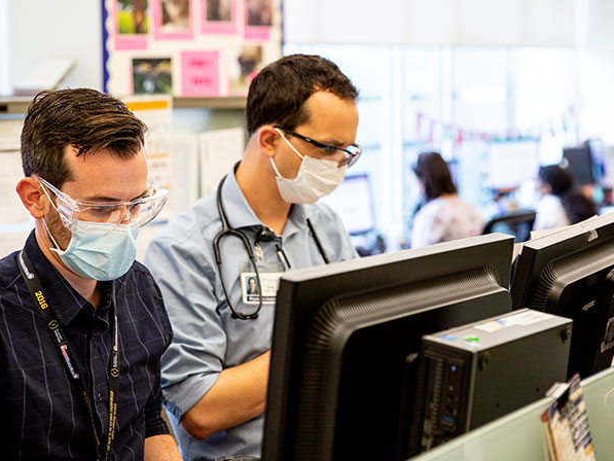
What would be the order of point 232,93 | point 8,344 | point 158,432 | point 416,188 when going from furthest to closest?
point 416,188
point 232,93
point 158,432
point 8,344

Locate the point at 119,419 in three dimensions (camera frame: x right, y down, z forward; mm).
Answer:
(-325, 328, 1433)

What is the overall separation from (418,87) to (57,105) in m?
4.05

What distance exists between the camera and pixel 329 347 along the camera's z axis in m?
0.93

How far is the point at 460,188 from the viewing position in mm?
5521

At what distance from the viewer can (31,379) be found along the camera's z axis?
1.29 meters

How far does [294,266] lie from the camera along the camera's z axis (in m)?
1.84

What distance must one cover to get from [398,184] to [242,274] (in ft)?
11.6

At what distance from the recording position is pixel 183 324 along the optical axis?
5.29 ft

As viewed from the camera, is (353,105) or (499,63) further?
(499,63)

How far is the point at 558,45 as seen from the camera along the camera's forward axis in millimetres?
5859

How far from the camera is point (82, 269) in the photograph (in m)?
1.41

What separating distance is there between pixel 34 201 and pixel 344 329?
0.71m

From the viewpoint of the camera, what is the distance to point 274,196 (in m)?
1.83

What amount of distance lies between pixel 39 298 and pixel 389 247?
355cm

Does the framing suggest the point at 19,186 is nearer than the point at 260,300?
Yes

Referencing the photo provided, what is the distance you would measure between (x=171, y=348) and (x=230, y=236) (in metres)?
0.27

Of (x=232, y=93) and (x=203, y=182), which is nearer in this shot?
(x=203, y=182)

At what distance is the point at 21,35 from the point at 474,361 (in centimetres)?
277

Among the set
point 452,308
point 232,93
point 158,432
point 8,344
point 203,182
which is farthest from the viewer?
point 232,93

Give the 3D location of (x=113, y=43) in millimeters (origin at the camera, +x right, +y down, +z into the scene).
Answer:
(-754, -728, 3216)

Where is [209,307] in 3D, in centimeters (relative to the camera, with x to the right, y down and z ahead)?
(-19, 15, 163)

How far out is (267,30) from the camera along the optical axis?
359cm
